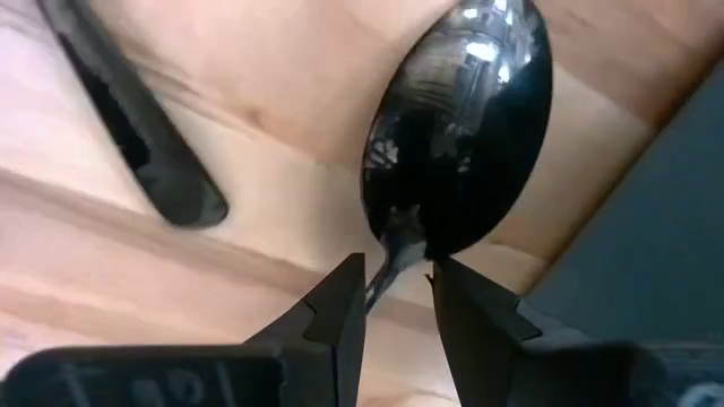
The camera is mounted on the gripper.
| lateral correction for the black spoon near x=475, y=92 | 0.6 inches right. |
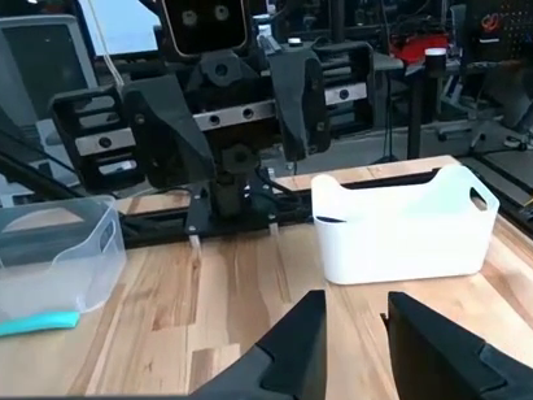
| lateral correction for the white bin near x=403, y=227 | 2.8 inches right. |
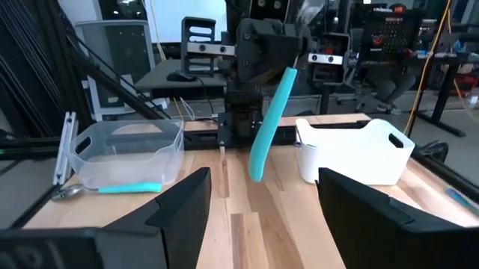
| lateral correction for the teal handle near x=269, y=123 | 0.4 inches right. |
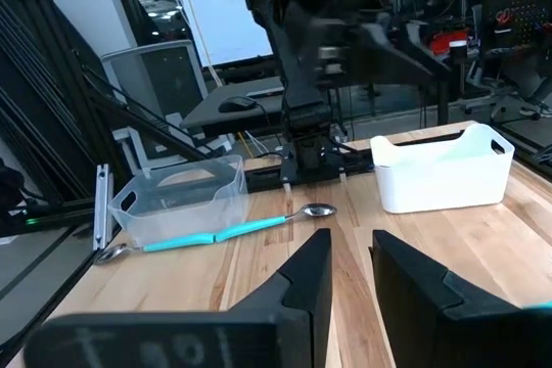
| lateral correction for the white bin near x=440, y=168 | 5.8 inches right. |
